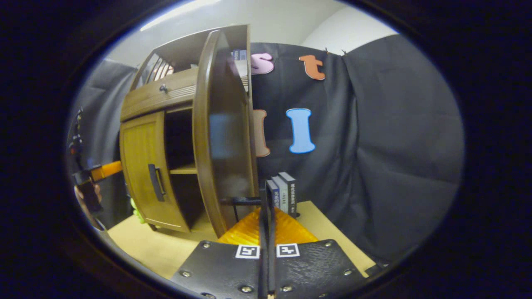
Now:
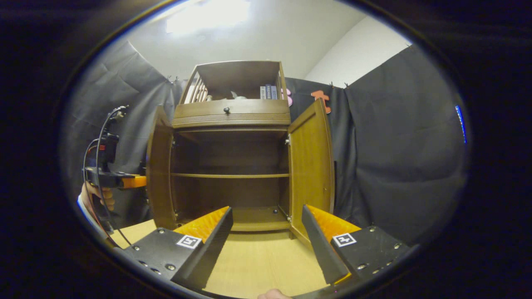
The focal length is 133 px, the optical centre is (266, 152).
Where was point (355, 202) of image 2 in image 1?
[354, 189]
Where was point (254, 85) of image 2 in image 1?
[223, 52]
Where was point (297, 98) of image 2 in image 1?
[281, 62]
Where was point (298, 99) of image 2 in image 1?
[281, 64]
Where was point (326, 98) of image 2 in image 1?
[319, 63]
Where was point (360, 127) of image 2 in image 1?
[363, 98]
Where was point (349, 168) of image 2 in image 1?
[348, 148]
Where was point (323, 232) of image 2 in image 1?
on the gripper
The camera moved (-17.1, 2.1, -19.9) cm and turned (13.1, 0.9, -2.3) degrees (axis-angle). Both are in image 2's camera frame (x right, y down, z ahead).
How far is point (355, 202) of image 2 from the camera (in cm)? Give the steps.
Same point in image 1: (354, 189)
Lens distortion: too large to triangulate
Depth by eye ≈ 103.4 cm
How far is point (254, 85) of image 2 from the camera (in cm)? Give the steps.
Same point in image 1: (223, 52)
Lens distortion: too large to triangulate
Depth by eye ≈ 95.2 cm
